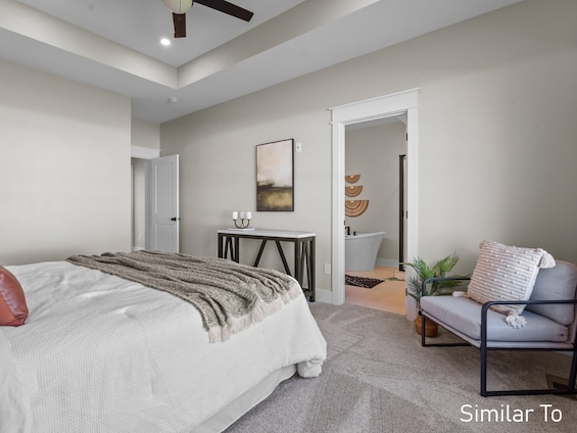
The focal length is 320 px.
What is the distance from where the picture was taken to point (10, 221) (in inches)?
130

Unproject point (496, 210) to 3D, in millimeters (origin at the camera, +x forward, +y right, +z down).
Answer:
(2711, 1697, -46)

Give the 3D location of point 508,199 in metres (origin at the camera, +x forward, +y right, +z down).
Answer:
(2.67, 1.76, -0.14)

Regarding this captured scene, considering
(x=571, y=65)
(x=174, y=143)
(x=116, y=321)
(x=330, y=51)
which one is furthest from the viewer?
(x=174, y=143)

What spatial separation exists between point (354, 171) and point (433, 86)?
3.70 metres

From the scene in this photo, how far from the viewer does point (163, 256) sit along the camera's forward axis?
2595 mm

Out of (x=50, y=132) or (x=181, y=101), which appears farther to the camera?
(x=181, y=101)

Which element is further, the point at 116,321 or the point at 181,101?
the point at 181,101

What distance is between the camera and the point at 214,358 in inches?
55.0

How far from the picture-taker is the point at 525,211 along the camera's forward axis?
2605mm

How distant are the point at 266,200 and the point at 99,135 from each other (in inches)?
91.8

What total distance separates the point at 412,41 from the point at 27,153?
13.8 feet

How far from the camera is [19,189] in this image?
11.1 ft

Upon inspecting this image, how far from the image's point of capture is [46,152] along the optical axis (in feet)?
11.8

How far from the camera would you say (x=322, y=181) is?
371cm

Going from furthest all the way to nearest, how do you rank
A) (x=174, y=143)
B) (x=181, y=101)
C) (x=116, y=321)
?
(x=174, y=143), (x=181, y=101), (x=116, y=321)

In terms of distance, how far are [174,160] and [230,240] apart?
1815 mm

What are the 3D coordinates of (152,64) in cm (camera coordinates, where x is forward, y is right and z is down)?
(382, -165, -184)

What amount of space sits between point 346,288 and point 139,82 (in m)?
3.73

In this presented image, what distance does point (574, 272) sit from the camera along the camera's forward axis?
198 centimetres

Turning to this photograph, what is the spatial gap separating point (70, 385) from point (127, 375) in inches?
7.0

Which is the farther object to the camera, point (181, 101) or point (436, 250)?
point (181, 101)

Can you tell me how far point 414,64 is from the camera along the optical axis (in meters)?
3.11
